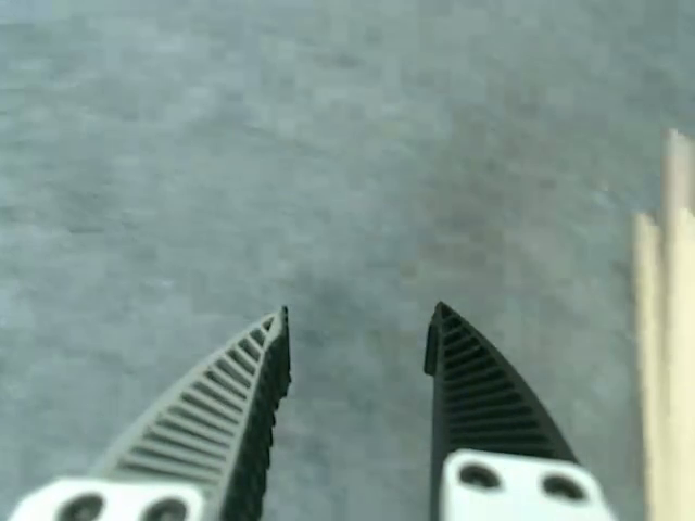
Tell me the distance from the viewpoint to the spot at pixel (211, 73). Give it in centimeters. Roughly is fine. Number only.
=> 14
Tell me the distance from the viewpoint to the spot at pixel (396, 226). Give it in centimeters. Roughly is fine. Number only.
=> 15
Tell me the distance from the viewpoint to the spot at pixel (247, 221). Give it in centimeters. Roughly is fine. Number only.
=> 14
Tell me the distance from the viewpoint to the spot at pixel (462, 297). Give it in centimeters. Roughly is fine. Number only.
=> 15
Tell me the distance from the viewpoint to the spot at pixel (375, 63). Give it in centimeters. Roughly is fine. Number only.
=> 15
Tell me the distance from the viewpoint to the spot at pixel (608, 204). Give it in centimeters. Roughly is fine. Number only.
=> 16
